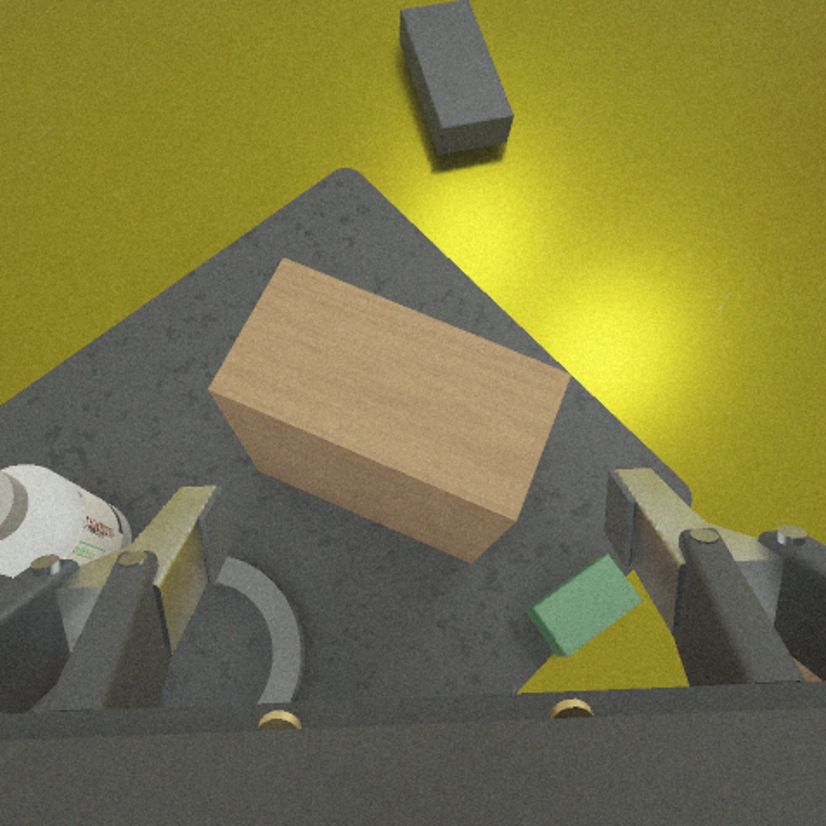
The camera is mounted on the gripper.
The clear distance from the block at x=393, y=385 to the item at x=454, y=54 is 186 millimetres.
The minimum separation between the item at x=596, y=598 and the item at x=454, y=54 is 292 millimetres.
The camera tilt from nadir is 20°.
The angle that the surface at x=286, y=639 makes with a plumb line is 90°.
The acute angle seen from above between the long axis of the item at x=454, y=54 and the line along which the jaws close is 77°.
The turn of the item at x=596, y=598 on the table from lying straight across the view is 34°.
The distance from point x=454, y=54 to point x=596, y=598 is 374 millimetres.
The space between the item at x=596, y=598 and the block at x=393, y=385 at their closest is 39 millimetres.
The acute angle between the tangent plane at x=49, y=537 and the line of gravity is 28°.
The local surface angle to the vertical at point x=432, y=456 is 90°.
